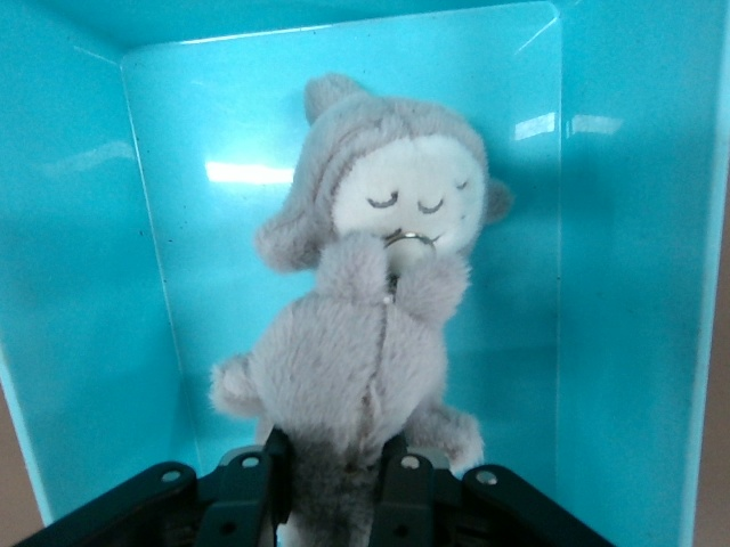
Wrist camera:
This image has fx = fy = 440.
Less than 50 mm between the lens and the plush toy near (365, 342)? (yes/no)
no
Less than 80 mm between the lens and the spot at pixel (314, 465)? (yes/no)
no
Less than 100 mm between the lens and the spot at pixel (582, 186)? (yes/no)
no
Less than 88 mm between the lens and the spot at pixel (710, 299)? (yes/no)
no
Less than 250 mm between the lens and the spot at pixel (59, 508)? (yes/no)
yes
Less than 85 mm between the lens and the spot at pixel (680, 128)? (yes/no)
no
